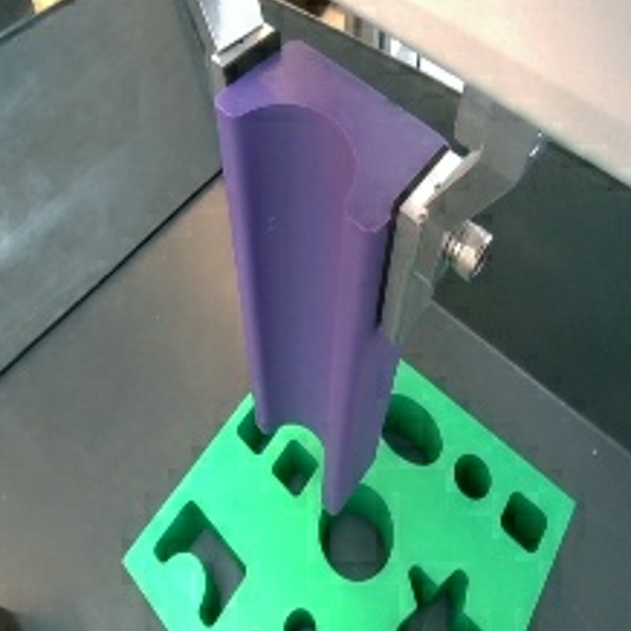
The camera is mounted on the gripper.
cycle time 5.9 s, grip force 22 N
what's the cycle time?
5.9 s
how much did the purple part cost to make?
Can't tell the cost from a photo.
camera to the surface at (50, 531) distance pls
37.3 centimetres
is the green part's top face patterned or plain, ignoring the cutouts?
plain, solid green
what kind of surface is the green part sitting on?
a flat dark grey surface
